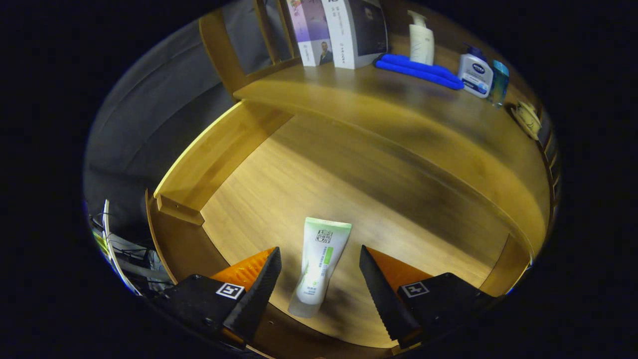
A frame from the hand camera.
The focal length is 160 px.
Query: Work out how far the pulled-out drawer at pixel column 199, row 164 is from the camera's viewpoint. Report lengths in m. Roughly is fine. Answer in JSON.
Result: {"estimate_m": 0.20}
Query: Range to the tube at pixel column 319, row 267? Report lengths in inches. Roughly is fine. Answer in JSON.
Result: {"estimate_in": 6}
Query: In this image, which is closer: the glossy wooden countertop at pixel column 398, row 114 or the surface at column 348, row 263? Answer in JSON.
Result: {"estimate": "glossy wooden countertop at pixel column 398, row 114"}
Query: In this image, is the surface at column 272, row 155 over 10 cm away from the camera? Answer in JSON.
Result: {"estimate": true}
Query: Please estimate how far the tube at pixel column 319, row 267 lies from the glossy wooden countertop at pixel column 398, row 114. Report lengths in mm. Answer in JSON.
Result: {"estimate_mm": 186}
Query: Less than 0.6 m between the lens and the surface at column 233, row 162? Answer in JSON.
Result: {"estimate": true}
